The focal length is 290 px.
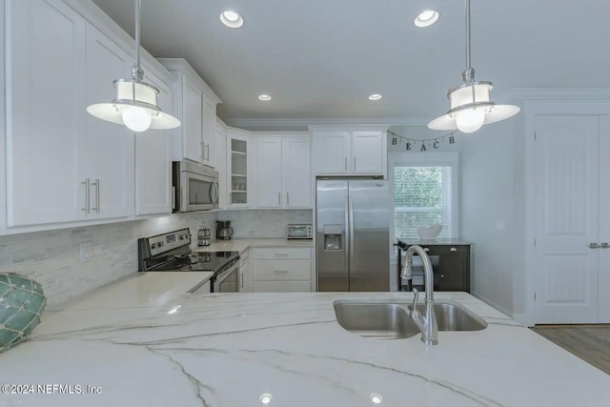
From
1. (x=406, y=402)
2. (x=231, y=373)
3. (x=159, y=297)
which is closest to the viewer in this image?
(x=406, y=402)

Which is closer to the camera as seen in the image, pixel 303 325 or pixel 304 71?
pixel 303 325

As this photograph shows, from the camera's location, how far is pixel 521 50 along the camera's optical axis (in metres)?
2.27

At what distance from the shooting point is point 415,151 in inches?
164

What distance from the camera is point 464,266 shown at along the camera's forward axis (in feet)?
12.1

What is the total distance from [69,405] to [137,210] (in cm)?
121

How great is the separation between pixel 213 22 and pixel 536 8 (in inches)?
79.5

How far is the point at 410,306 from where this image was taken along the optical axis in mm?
1400

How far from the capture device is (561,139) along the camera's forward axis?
10.2ft

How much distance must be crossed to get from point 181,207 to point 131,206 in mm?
563

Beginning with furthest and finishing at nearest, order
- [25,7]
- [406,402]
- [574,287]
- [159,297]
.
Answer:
1. [574,287]
2. [159,297]
3. [25,7]
4. [406,402]

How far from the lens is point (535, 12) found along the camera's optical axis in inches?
71.4

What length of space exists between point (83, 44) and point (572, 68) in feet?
12.1

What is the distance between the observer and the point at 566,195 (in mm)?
3131

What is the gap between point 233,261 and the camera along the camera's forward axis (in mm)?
2768

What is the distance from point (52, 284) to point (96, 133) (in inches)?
31.3

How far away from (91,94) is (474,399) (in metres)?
1.86

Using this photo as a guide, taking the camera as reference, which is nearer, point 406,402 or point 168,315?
point 406,402

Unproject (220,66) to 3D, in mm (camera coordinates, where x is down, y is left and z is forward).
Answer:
(-1193, 733, 2508)

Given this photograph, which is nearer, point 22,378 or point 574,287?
point 22,378

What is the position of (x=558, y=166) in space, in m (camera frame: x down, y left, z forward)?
(-0.40, -2.74, 3.12)

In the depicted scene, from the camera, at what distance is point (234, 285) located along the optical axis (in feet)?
8.99

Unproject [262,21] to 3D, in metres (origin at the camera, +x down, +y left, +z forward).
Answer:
(-1.19, 0.28, 1.89)
